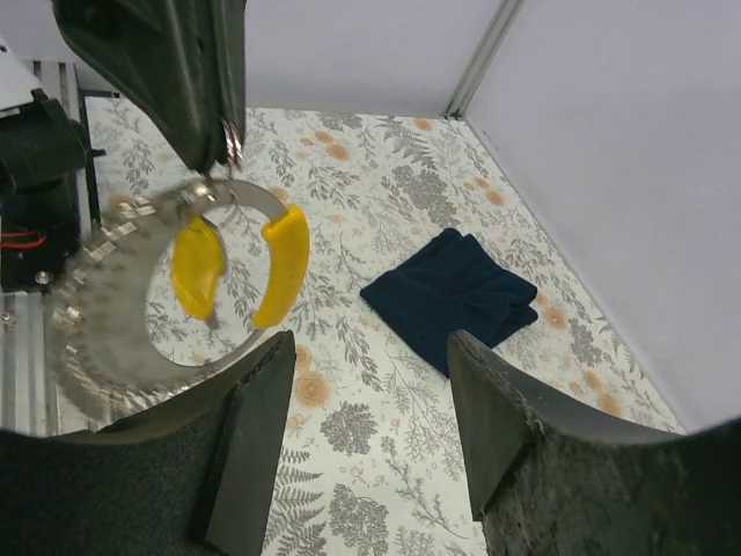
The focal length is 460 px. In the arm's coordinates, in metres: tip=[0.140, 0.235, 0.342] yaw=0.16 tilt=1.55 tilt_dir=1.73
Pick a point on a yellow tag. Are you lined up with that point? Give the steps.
Yellow tag: pixel (199, 257)
Spot straight below the gripper: (254, 527)
Error right in the picture ≈ -0.059 m
Error up in the picture ≈ 0.017 m
Picture right, in the arm's axes = (cos(yaw), sin(yaw)) = (cos(0.16), sin(0.16)) = (0.987, 0.159)
Picture up, in the arm's axes = (-sin(yaw), cos(yaw)) = (-0.159, 0.987)
Move = error right × picture right + error up × picture up = -0.059 × (0.987, 0.159) + 0.017 × (-0.159, 0.987) = (-0.061, 0.007) m
Target = tip + move = (0.140, 0.235) + (-0.061, 0.007) = (0.079, 0.242) m
Length of the move = √((-0.061)² + 0.007²) = 0.061 m
Lined up (within 0.02 m)? 0.061 ≥ 0.02, so no
